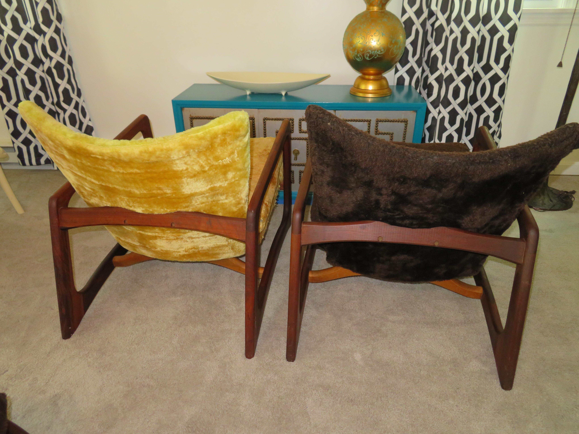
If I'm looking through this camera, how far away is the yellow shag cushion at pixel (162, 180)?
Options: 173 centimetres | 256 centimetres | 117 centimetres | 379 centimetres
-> 173 centimetres
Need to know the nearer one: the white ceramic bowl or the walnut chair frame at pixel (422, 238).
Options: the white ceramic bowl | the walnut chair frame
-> the walnut chair frame
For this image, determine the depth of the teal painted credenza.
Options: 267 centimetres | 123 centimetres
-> 267 centimetres
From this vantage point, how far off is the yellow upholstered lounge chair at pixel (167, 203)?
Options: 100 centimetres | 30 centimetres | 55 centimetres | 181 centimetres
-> 181 centimetres
